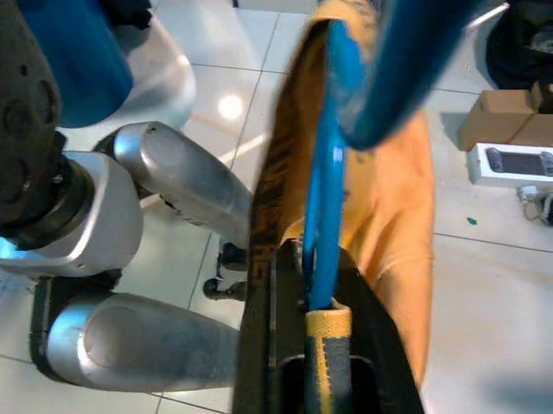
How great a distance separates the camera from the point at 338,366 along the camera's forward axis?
63 millimetres

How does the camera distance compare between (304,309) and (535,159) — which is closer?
(304,309)

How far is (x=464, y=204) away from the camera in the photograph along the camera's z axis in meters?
0.97

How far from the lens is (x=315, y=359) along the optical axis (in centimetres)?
6.3

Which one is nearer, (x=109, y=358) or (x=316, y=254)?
(x=316, y=254)

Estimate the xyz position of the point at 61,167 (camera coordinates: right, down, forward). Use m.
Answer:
(-0.171, -0.028, 0.277)

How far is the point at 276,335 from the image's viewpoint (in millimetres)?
66

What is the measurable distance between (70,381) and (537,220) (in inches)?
42.57

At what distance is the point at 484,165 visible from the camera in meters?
0.96

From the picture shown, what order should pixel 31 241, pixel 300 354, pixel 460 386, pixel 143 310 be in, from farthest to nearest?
pixel 460 386, pixel 143 310, pixel 31 241, pixel 300 354

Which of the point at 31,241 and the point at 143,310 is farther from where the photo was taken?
the point at 143,310

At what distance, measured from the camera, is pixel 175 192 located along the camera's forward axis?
42.4 cm

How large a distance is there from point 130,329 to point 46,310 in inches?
2.95

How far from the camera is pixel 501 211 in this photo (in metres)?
0.95

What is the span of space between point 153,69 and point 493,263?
98.4cm

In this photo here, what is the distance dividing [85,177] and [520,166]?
1054 millimetres

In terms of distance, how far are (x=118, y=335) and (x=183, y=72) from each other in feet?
2.19

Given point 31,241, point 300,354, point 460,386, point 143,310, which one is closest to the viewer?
point 300,354

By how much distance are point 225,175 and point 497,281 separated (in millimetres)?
779

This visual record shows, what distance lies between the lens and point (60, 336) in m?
0.31

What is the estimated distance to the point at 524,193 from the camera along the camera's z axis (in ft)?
3.11

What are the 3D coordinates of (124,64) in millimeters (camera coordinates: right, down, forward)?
(-344, -315, 788)

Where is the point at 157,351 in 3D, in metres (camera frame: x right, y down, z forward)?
(-0.123, 0.153, 0.359)
